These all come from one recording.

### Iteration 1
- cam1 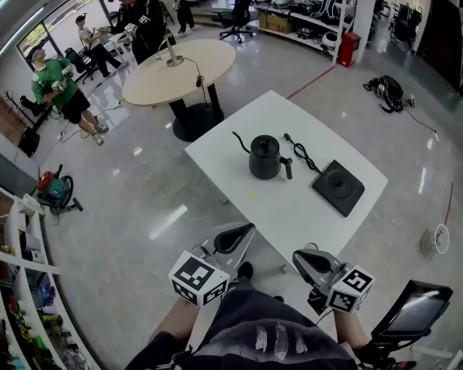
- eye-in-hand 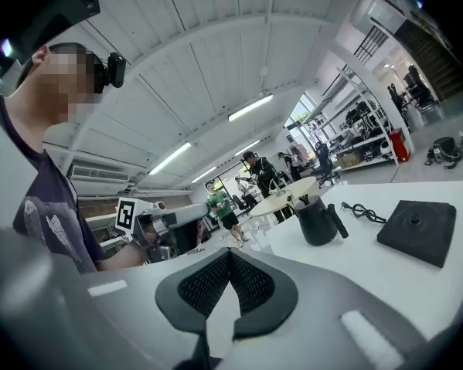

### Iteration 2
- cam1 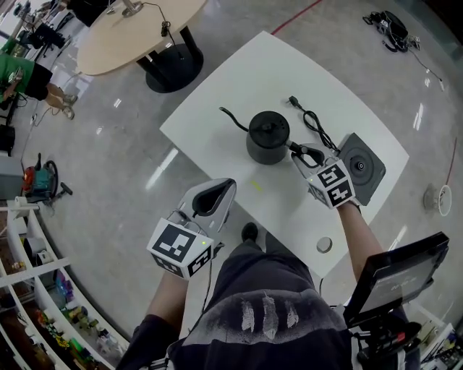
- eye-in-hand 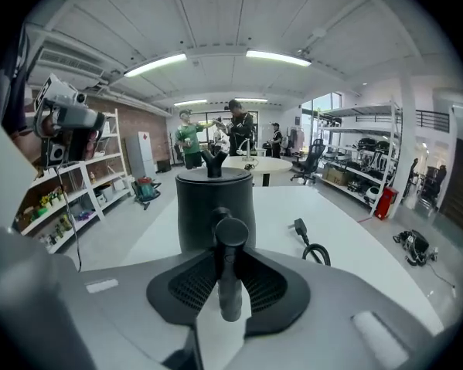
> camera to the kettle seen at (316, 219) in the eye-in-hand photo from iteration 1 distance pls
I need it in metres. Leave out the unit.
0.33
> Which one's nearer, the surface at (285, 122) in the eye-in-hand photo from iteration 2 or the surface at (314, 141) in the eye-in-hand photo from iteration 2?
surface at (314, 141) in the eye-in-hand photo from iteration 2
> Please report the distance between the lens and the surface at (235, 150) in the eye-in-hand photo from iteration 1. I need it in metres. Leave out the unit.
4.61
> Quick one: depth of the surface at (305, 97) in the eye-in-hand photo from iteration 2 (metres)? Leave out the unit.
3.16
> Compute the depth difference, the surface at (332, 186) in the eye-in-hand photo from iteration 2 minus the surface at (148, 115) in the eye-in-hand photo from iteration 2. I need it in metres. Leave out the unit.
-1.08
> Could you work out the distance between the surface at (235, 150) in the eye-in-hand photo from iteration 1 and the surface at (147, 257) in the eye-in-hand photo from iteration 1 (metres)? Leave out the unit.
4.70
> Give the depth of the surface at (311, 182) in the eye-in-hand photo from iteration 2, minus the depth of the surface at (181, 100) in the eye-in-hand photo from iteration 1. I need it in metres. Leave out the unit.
1.13
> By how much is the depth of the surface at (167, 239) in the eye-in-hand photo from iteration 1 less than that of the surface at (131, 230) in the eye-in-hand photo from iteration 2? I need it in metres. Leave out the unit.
1.07
